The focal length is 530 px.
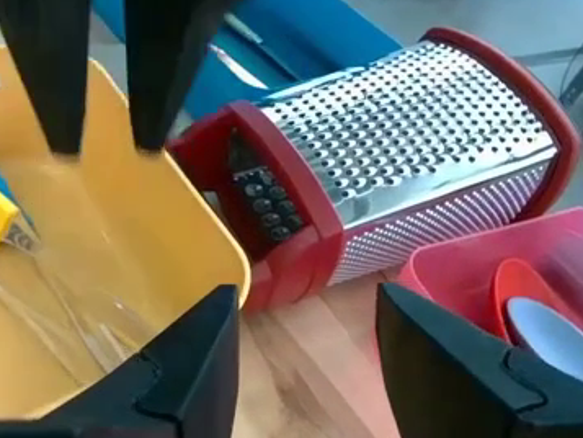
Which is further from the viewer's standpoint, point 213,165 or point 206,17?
point 213,165

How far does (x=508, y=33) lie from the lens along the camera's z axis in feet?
10.507

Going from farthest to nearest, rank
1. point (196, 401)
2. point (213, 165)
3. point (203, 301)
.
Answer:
point (213, 165), point (203, 301), point (196, 401)

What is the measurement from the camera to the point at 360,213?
278 mm

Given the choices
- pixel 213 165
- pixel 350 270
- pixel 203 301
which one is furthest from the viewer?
pixel 213 165

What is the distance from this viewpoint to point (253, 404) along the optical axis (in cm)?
27.3

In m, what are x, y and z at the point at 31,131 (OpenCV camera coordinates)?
(-0.157, -0.053, 0.313)

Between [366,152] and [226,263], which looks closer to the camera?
[226,263]

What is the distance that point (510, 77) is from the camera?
35.5cm

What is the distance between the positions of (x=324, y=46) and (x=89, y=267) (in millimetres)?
336

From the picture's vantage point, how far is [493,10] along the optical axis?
339.5cm

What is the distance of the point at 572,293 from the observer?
1.307 ft

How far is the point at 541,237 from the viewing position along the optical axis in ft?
1.208

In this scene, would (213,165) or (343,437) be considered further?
(213,165)

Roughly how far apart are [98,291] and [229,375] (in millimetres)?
216

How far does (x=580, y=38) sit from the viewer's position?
3.473 metres

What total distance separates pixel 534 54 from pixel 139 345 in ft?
10.941

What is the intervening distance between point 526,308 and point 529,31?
11.341 feet

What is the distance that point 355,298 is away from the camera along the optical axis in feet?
1.129

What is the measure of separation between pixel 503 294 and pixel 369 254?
11.3 cm

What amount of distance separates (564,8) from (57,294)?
14.309 ft

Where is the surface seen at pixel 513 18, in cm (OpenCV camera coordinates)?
(139.3, -125.8, 339.5)

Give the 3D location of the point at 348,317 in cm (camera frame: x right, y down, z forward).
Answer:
(3.5, 6.1, 33.2)
